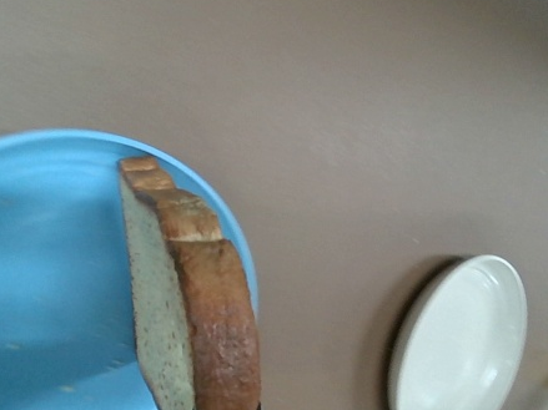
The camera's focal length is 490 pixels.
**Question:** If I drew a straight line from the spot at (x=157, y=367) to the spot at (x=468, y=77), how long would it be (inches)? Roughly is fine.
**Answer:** 15

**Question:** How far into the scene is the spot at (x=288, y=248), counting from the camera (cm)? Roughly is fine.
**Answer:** 33

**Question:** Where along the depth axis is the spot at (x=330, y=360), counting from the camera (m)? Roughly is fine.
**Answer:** 0.37

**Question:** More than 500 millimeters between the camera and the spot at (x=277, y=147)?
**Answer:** no

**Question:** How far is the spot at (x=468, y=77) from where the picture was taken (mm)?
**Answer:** 429

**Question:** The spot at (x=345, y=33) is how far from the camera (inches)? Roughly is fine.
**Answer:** 13

